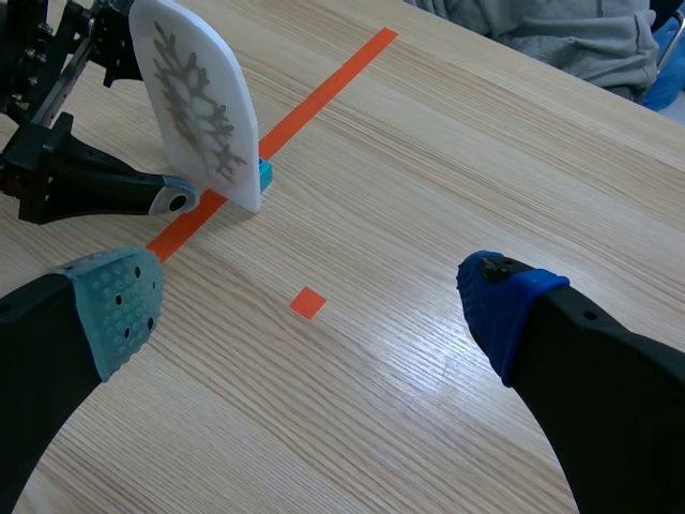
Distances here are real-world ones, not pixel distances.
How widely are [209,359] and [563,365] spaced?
249 millimetres

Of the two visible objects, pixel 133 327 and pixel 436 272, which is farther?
pixel 436 272

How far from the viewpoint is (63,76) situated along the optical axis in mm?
240

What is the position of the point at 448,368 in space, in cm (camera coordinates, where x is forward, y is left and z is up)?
(29.7, -7.1, -8.1)

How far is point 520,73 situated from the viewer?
46.9 cm

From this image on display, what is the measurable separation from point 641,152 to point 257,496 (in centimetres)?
47.0

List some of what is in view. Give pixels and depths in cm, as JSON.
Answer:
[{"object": "standing leaf card", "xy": [198, 102], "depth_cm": 26.4}]

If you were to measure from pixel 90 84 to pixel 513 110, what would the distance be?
0.422 m

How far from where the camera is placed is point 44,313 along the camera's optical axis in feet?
0.257

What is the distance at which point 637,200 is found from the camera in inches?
15.47

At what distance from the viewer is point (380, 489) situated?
0.255m

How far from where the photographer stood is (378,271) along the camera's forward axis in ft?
1.080

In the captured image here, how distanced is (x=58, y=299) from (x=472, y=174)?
362 mm

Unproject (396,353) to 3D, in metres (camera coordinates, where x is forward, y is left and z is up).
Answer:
(0.298, -0.034, -0.070)

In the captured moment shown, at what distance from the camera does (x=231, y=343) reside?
0.290m

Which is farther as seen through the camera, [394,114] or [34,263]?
[394,114]

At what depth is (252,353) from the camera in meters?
0.287

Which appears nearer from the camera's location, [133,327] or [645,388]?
[645,388]
